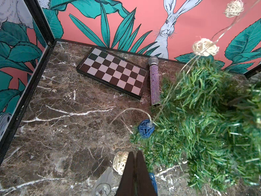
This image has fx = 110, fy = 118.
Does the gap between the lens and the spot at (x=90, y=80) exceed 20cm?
Yes
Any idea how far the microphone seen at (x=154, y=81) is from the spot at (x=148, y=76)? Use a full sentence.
The vector from the microphone seen at (x=154, y=81) to the spot at (x=148, y=76) has a length of 4.0cm.
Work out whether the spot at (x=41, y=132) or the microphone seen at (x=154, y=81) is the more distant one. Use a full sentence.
Checking the spot at (x=41, y=132) against the microphone seen at (x=154, y=81), the farther from the camera turns out to be the microphone seen at (x=154, y=81).
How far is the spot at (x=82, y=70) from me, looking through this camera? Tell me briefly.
The camera is separated from the spot at (x=82, y=70) by 44.1cm.
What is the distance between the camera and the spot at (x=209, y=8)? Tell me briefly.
The spot at (x=209, y=8) lies at roughly 41.9cm from the camera.
